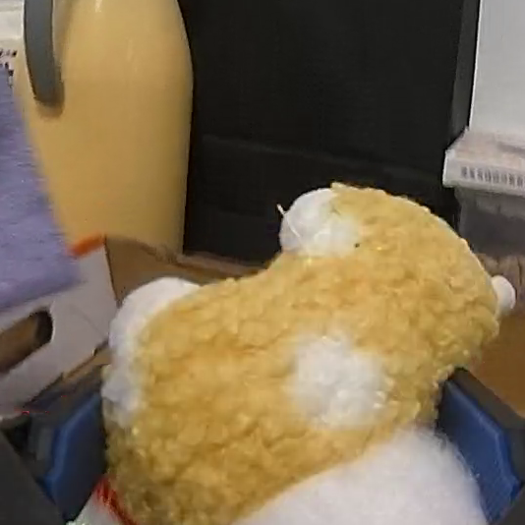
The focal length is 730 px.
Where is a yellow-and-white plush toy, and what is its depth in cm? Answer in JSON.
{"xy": [272, 445], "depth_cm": 10.8}
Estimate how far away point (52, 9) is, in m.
0.437
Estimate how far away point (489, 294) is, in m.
0.142
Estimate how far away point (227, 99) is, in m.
0.606
